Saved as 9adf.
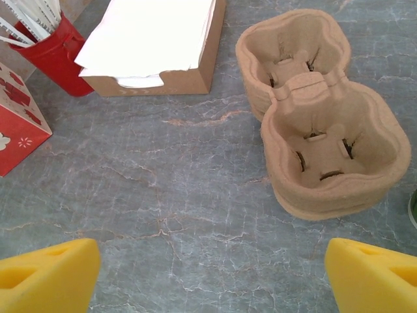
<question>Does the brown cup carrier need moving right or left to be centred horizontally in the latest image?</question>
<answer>Left.</answer>
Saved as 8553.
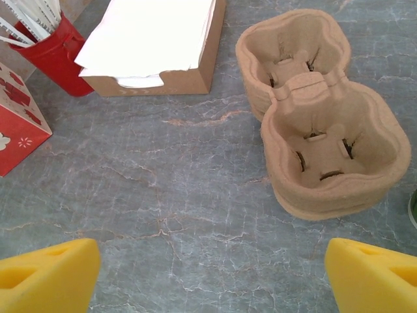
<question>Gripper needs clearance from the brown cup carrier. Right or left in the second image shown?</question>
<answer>Left.</answer>
